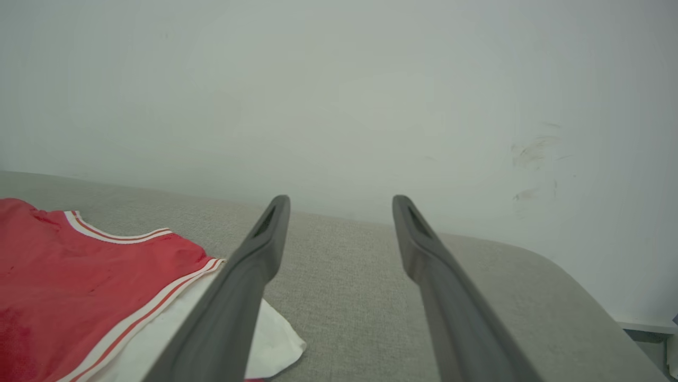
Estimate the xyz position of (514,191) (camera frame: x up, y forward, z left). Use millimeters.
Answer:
(-5, 524, -367)

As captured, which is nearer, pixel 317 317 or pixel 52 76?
pixel 317 317

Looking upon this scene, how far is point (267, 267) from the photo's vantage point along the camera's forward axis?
82 millimetres

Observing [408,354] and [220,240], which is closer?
[408,354]

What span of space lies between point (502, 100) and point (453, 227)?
0.902 ft

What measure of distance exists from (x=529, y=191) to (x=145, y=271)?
647mm

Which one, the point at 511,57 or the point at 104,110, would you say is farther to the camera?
the point at 104,110

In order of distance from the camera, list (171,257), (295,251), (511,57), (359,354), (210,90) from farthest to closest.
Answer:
1. (210,90)
2. (511,57)
3. (295,251)
4. (171,257)
5. (359,354)

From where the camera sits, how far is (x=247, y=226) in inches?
13.78

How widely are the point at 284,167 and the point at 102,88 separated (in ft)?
1.458

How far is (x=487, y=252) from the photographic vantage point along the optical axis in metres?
0.371

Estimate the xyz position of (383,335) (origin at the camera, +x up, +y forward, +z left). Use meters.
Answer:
(-0.128, 0.222, -0.040)

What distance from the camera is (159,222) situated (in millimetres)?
339

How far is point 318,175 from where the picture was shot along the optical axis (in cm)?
56.3

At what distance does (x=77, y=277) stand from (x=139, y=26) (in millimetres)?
513

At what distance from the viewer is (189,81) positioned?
521 mm

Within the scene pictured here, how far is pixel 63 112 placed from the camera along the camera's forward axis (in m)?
0.589

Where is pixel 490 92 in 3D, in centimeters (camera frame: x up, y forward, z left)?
(17.6, 46.4, -28.2)

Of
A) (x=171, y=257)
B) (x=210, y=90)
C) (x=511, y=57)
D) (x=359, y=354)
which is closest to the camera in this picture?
(x=359, y=354)

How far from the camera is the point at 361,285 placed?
27.2cm

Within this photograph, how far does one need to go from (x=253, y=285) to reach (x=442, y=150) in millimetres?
507

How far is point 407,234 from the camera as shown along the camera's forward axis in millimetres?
84

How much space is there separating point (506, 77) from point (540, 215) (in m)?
0.301
